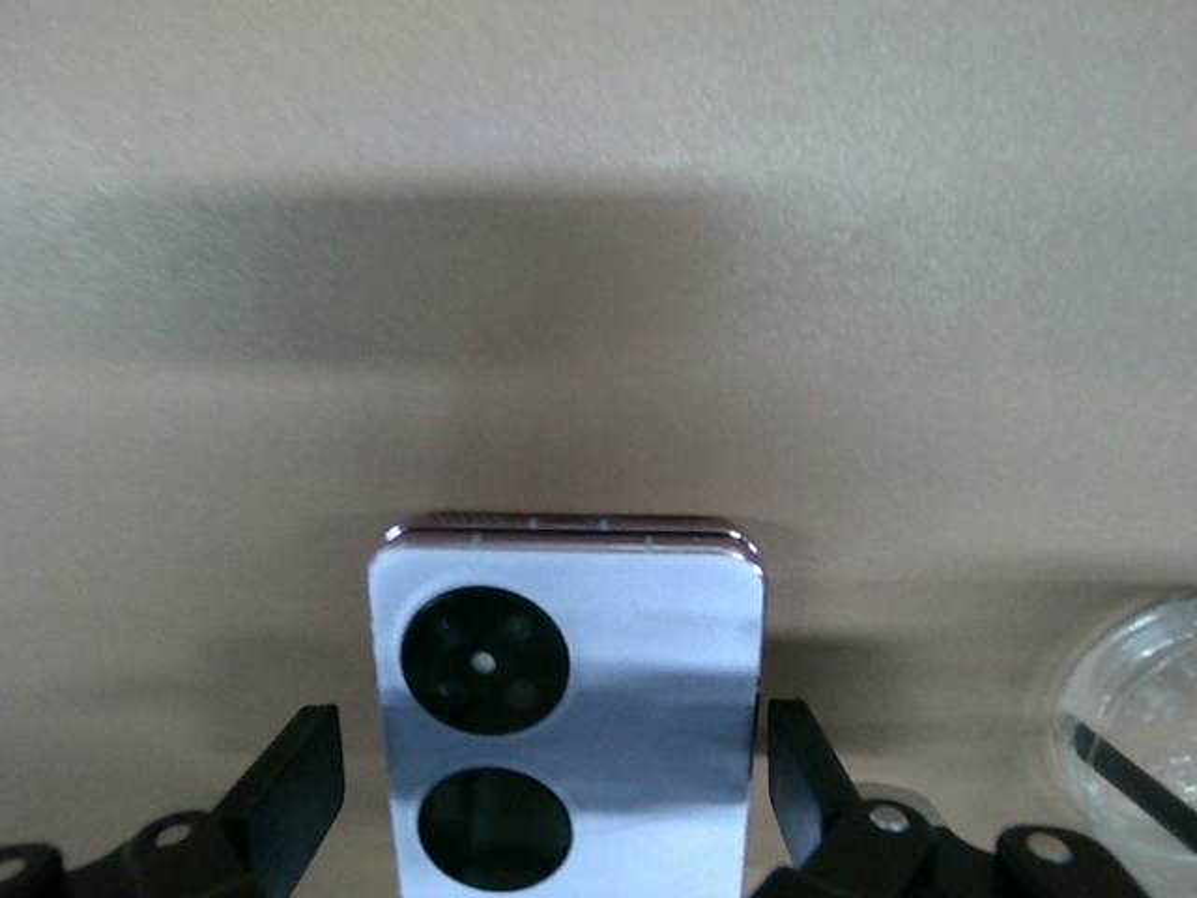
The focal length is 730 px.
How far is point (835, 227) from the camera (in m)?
0.123
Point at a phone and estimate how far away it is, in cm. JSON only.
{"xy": [567, 659], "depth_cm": 13.5}
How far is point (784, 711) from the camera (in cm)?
14.0
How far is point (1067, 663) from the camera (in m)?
0.144
